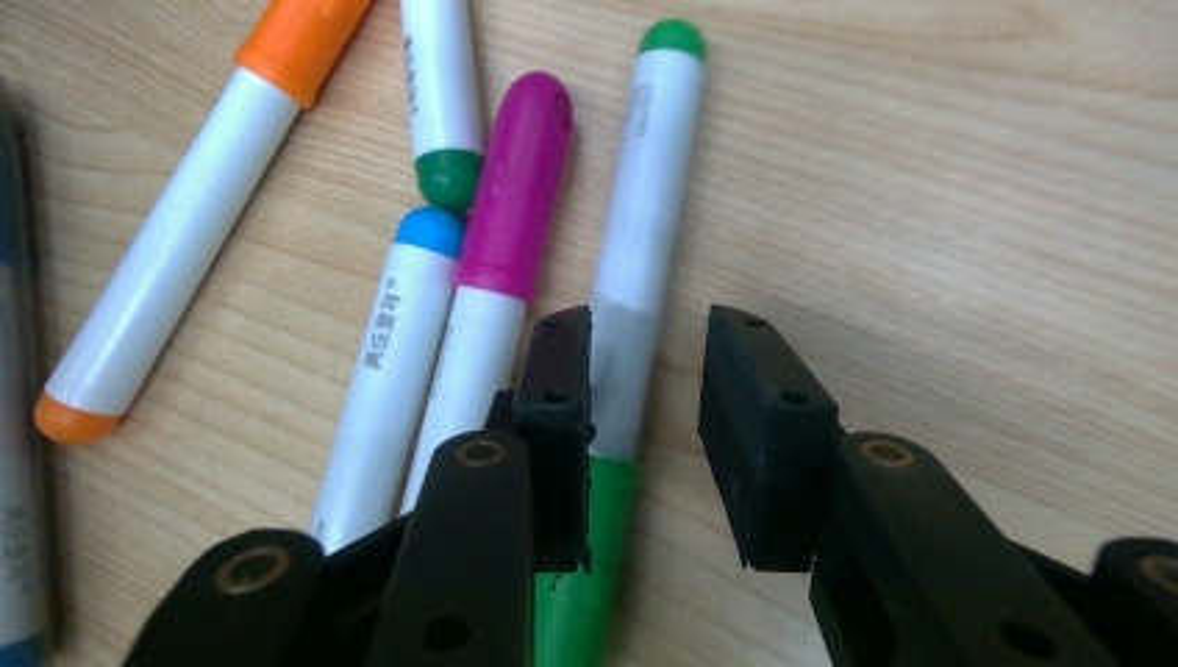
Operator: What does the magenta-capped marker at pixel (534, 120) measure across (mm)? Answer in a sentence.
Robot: The magenta-capped marker at pixel (534, 120) is roughly 15 millimeters across.
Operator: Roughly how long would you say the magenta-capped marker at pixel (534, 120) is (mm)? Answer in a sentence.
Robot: A ruler laid along the magenta-capped marker at pixel (534, 120) would read about 45 millimeters.
